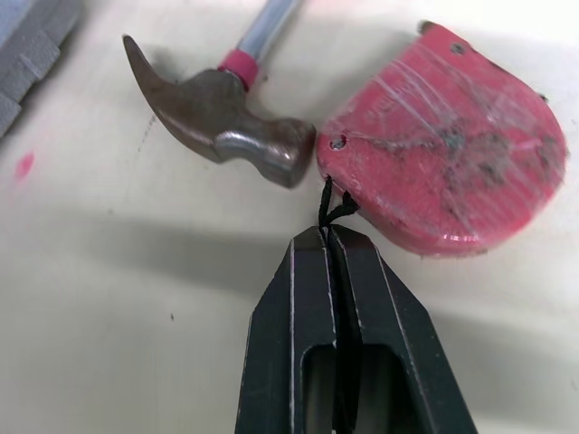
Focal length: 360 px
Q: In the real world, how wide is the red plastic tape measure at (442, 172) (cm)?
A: Close to 5.2 cm.
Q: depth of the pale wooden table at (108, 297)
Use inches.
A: 4.0 in, roughly.
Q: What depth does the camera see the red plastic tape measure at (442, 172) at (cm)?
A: It's 8.3 cm away.
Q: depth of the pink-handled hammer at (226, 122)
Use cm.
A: About 10.4 cm.
